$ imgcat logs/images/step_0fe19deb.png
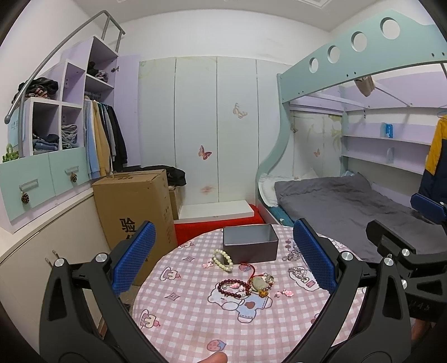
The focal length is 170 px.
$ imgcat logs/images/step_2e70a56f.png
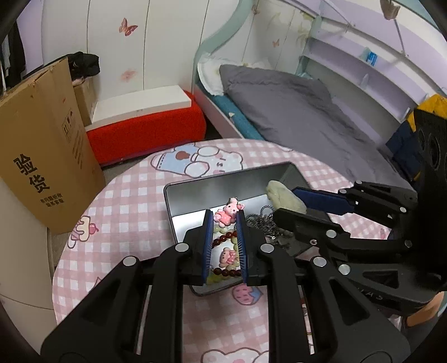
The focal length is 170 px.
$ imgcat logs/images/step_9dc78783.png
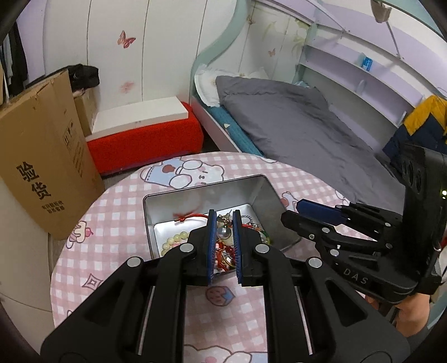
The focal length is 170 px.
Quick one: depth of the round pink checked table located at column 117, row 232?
approx. 19 cm
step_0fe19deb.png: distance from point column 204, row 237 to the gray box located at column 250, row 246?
approx. 20 cm
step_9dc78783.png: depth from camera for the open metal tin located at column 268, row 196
approx. 21 cm
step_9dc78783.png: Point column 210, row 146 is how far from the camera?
approx. 132 cm
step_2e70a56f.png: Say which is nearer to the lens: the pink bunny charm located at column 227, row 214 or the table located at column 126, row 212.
the pink bunny charm
